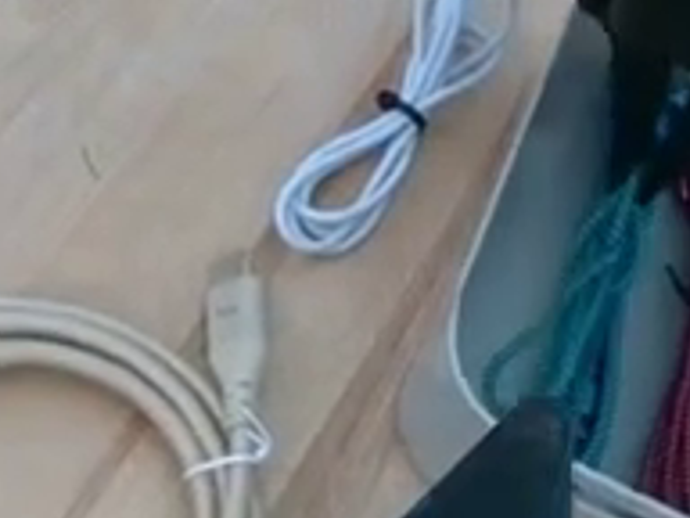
the tray near (501, 350) depth - 369 millimeters
Distance (the tray near (501, 350), the spot at (515, 372)) - 8 millimeters
depth at the spot at (504, 142) - 406 millimeters
distance from camera to the spot at (688, 361) - 370 millimeters
the spot at (504, 142) distance from the spot at (210, 451) - 152 millimeters
the spot at (210, 451) z distance from camera - 330 millimeters
the spot at (19, 23) depth - 383 millimeters
the spot at (407, 365) camera distance - 367 millimeters
